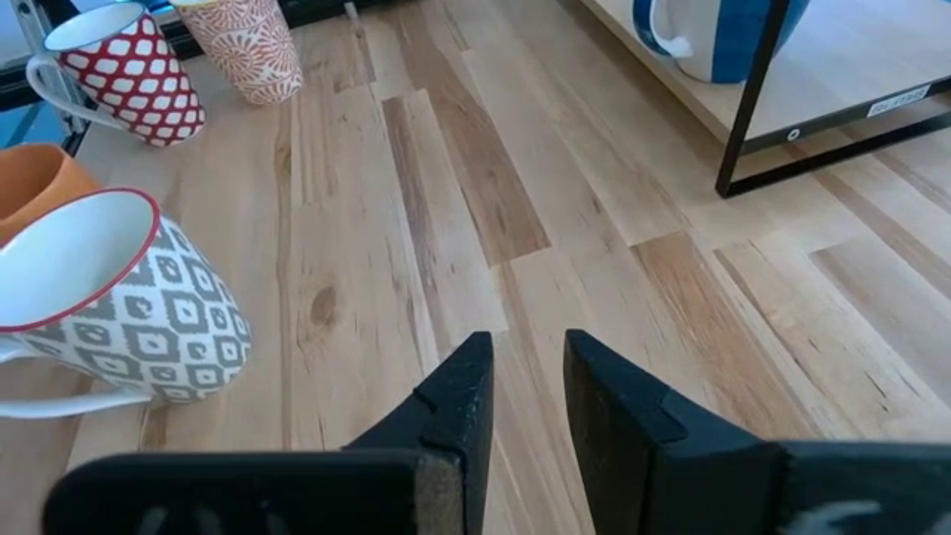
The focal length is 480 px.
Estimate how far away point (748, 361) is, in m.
0.25
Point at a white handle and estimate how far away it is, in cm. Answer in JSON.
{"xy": [40, 60], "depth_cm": 41.3}
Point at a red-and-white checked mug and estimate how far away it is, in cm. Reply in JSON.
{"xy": [110, 49], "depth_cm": 38.4}
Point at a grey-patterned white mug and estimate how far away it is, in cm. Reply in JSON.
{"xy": [121, 306], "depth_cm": 21.1}
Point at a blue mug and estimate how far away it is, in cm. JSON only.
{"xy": [715, 24], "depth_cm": 27.7}
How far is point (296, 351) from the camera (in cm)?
29.6
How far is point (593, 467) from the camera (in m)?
0.09
